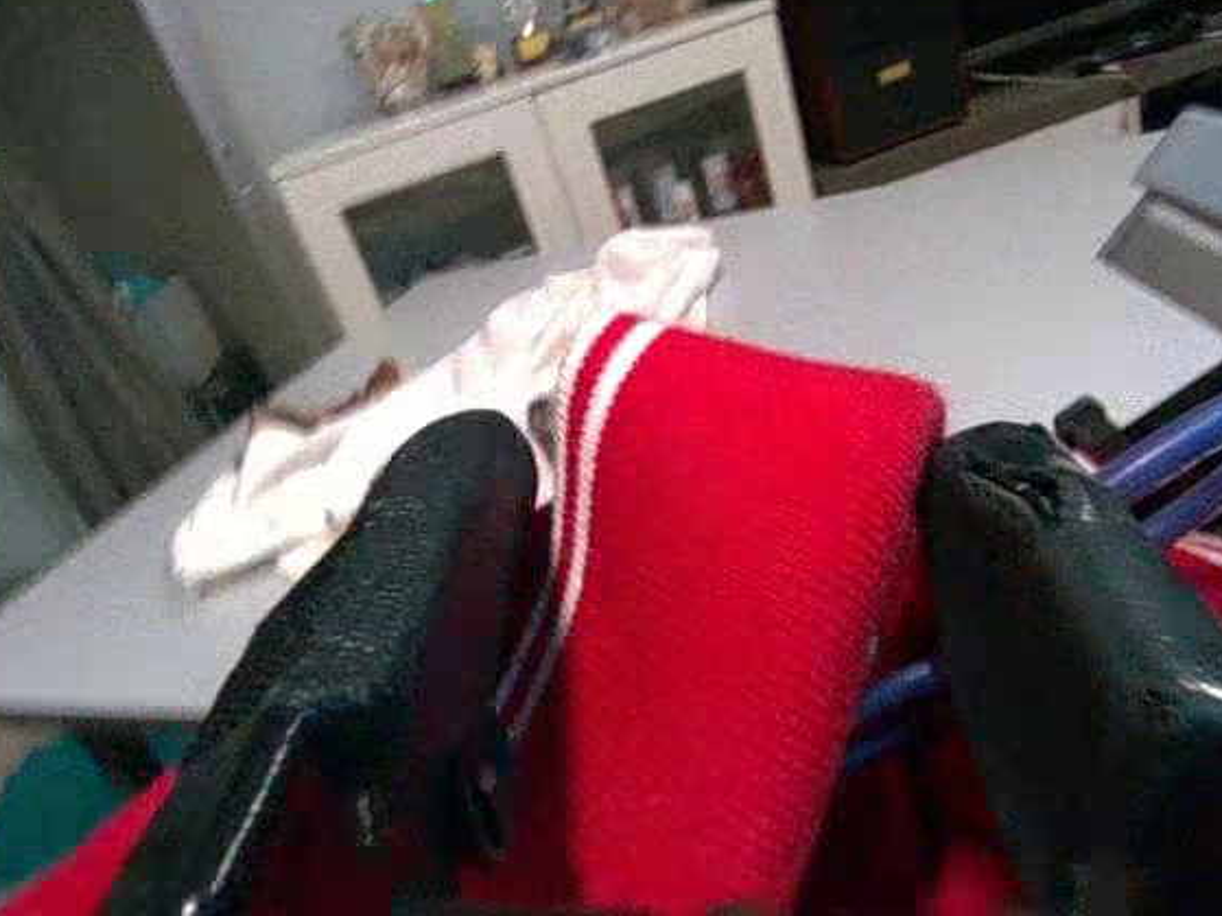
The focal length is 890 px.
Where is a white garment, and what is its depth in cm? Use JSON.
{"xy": [294, 495], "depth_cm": 59.0}
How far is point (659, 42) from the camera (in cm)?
114.9
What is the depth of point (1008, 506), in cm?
7.8
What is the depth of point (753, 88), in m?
1.19
